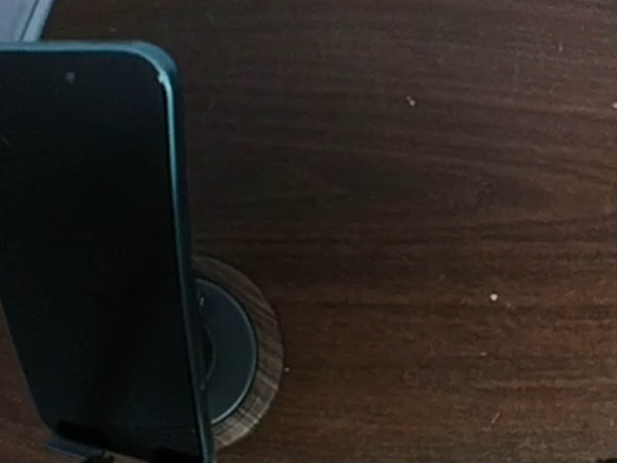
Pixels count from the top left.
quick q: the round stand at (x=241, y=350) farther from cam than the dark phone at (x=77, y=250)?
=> Yes
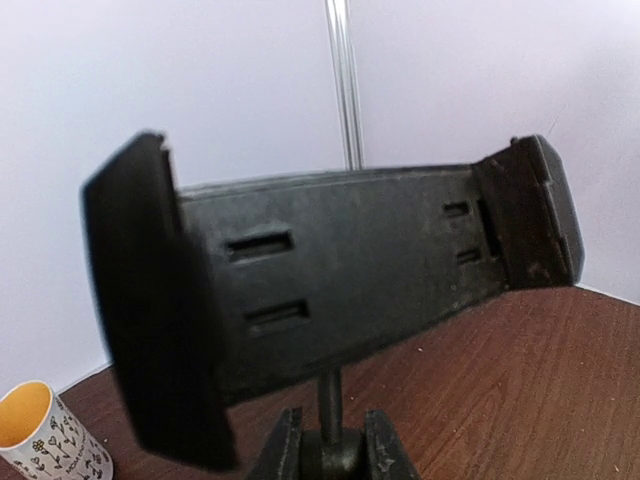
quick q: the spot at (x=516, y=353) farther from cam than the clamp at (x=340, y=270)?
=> Yes
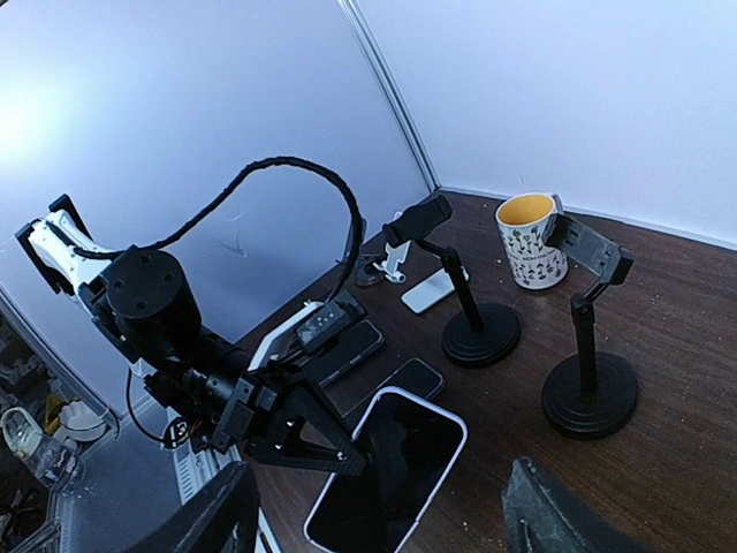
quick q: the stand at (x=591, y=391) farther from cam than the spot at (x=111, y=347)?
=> No
